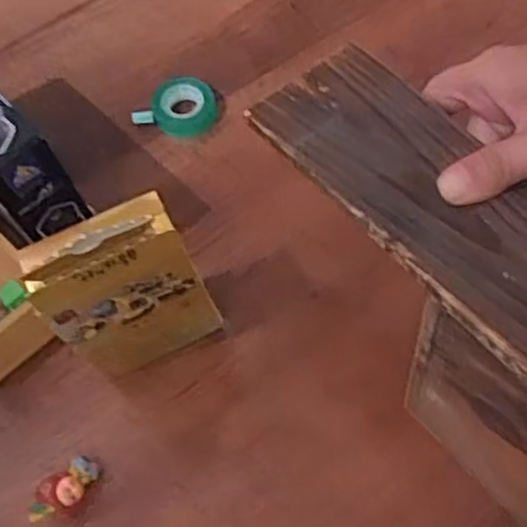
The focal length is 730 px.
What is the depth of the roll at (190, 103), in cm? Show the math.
Edge pixels: (150, 107), (221, 107)
Actual span ≈ 6.0 cm
Apparent span = 221 − 150 = 71 px
Distance from the camera = focal length × actual span / apparent span = 730 × 6.0 / 71 = 61.7 cm
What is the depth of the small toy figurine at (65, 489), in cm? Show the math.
Edge pixels: (29, 517), (99, 465)
Actual span ≈ 5.8 cm
Apparent span = √((99 − 29)² + (517 − 465)²) = 87 px
Distance from the camera = focal length × actual span / apparent span = 730 × 5.8 / 87 = 48.7 cm
